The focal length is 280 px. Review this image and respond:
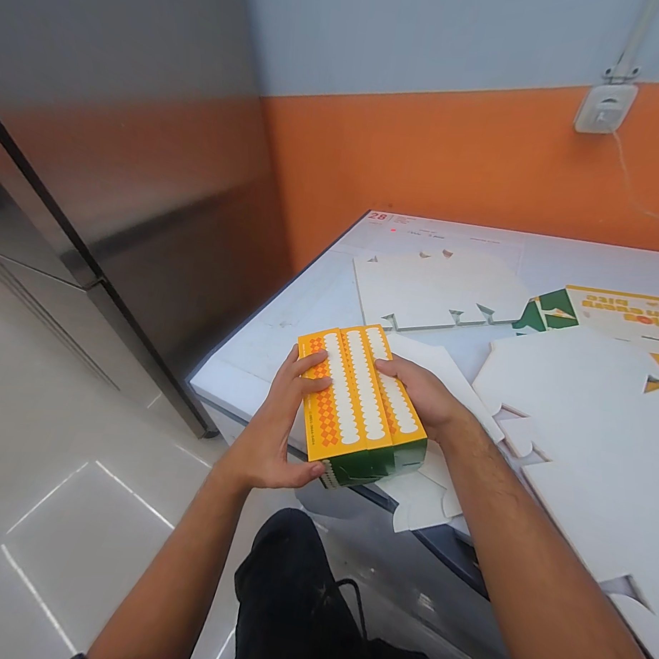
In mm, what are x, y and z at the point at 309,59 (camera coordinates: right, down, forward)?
(-70, -939, 985)

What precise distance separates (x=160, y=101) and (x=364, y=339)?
3.585 ft

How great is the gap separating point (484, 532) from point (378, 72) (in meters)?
1.334

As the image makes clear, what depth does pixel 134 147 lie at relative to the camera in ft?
3.075

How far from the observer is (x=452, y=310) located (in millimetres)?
559

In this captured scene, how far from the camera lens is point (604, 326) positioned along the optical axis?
518mm

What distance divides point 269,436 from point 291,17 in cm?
124.9

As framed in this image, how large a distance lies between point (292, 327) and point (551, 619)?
49.3cm

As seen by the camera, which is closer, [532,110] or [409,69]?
[532,110]

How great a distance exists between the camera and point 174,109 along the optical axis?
948 mm

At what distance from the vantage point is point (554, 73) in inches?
32.06

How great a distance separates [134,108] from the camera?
0.881m

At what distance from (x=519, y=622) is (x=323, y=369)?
0.927 ft

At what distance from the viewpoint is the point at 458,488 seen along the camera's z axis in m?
0.303

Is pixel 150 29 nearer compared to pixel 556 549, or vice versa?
pixel 556 549

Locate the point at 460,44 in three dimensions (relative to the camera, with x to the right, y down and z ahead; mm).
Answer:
(417, -906, 900)

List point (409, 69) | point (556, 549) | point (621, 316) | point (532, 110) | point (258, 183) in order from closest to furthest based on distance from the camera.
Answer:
point (556, 549) < point (621, 316) < point (532, 110) < point (409, 69) < point (258, 183)

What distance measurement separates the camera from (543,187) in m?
0.838

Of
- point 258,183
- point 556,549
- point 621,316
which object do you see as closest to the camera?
point 556,549

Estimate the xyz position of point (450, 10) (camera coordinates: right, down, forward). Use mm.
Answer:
(371, -979, 869)

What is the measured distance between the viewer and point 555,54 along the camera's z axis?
2.621 feet

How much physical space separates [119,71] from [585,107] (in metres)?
1.203

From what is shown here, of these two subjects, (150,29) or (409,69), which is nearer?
(150,29)
